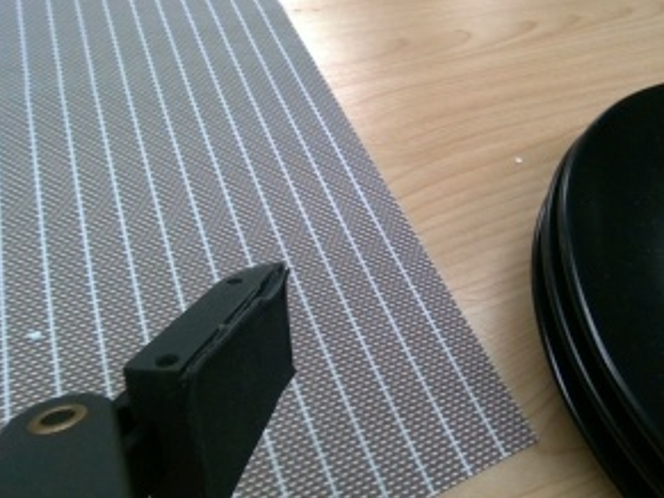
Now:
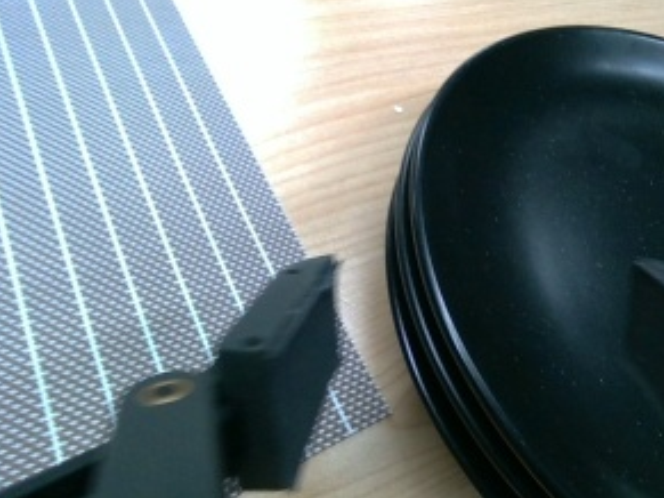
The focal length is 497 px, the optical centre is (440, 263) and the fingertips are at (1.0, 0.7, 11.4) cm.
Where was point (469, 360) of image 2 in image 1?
[622, 381]
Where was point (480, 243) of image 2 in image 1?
[617, 287]
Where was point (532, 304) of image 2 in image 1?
out of view
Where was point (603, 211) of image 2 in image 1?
out of view
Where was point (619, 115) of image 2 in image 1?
out of view
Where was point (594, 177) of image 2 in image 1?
out of view
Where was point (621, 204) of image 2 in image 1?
out of view
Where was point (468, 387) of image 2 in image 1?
[622, 405]
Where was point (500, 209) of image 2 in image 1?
[632, 254]
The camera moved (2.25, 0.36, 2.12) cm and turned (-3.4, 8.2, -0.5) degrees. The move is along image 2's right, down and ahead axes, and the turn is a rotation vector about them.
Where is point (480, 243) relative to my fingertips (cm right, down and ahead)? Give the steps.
Match in image 1: (617, 287)
Lens distortion: small
With the camera's turn undone = (617, 287) rotated by (3.4, -8.2, 0.5) degrees = (540, 258)
Parallax in x = 540 - 480 = 60 px
Pixels from centre = 540 - 440 = 100 px
Depth = (focal length · move right - pixels from centre · move ahead) / parallax = (497 · 2.25 - 100 · 2.12) / 60 = (1118.25 - 212) / 60 = 906.25 / 60 = 15.1 cm
Right of the camera = (x - centre x) · depth / focal length = (480 - 440) · 15.1 / 497 = 1.2 cm
Down from the camera = (y - centre y) · depth / focal length = (243 - 263) · 15.1 / 497 = -0.6 cm
Offset = (right, down, depth) - fingertips = (1.2, -0.6, 15.1) - (1.0, 0.7, 11.4) = (0.2, -1.3, 3.7) cm
If I closed now, would that point be between the fingertips? no
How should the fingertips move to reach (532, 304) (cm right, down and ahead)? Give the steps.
Match in image 1: out of view, so can't triangulate
Estimated depth ≈ 15.4 cm
Right of the camera = (x - centre x) · depth / focal length = (532 - 440) · 15.4 / 497 = 2.9 cm
Down from the camera = (y - centre y) · depth / focal length = (304 - 263) · 15.4 / 497 = 1.3 cm
Offset = (right, down, depth) - fingertips = (2.9, 1.3, 15.4) - (1.0, 0.7, 11.4) = (1.9, 0.6, 4.0) cm
If I closed now, would that point be between the fingertips? no
